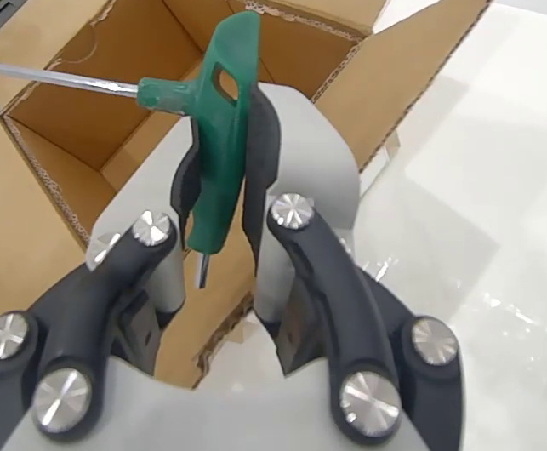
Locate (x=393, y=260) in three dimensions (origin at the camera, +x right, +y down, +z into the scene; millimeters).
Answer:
(98, 28, 364)

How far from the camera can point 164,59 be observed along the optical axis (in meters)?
0.476

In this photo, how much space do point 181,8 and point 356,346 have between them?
0.448 metres

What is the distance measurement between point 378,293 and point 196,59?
50.0cm

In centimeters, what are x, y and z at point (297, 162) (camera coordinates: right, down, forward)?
(0.5, -1.5, 9.8)

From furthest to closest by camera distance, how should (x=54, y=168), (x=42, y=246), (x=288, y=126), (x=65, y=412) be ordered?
(x=54, y=168) > (x=42, y=246) > (x=288, y=126) > (x=65, y=412)

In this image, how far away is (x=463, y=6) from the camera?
151 mm

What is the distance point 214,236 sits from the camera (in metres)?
0.137

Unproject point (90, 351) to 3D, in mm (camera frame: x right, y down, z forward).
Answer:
(-29, 20, 68)

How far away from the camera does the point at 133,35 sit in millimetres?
428

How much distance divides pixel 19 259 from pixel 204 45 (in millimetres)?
330

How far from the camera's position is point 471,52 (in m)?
0.374

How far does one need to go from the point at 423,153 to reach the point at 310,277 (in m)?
0.325

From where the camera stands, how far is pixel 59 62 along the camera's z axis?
1.288ft

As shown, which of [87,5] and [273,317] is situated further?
[87,5]

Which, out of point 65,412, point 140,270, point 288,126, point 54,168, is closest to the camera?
point 65,412

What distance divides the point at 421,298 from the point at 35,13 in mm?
508

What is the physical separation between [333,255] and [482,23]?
405mm

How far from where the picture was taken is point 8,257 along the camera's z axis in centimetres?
29.3

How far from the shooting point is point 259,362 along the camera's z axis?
386 millimetres

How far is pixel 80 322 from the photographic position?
0.231 ft

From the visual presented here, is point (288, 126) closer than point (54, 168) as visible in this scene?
Yes

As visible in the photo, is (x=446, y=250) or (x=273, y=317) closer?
(x=273, y=317)
